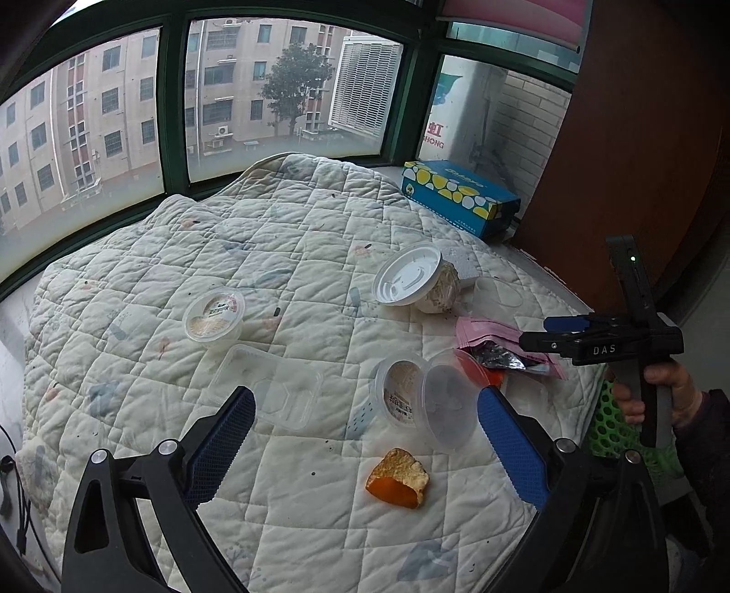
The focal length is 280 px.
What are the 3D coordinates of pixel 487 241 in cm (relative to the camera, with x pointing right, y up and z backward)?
(25.0, 14.0, -52.2)

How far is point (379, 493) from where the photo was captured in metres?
0.177

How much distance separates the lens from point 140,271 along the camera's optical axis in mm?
312

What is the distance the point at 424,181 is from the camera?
20.91 inches

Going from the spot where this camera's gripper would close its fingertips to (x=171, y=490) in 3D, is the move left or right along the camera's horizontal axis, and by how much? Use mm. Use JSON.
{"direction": "left", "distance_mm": 48}

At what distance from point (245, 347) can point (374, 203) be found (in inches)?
15.19

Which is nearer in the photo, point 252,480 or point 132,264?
point 252,480

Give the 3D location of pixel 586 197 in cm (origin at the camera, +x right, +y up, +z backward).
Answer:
(40.1, 20.5, -35.9)

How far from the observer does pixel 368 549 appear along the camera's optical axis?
0.509 feet

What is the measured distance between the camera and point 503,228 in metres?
0.553

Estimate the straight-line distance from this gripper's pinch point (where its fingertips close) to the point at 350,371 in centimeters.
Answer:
14.2

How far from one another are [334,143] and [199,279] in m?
0.557

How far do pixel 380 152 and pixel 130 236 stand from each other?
723 millimetres

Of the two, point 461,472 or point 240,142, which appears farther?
point 240,142

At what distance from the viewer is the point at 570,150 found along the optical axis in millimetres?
343

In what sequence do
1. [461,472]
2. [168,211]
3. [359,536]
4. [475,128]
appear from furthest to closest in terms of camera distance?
1. [475,128]
2. [168,211]
3. [461,472]
4. [359,536]

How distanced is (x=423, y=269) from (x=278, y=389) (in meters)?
0.211

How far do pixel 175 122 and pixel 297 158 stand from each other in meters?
0.287

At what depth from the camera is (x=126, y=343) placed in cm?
23.2

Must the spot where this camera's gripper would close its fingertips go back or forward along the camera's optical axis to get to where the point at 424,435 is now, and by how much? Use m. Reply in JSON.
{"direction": "forward", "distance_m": 0.076}

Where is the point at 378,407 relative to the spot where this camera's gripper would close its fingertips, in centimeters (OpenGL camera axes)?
(1.1, -4.0, -7.8)

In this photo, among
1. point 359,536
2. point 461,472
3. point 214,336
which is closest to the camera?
point 359,536

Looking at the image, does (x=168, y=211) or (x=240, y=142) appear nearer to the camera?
(x=168, y=211)

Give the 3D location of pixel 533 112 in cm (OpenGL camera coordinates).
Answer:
(71.5, 83.9, -80.5)

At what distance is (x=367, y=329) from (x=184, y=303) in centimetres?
22.4

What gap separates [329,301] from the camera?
331 millimetres

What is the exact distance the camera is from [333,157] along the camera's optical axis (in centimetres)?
69.9
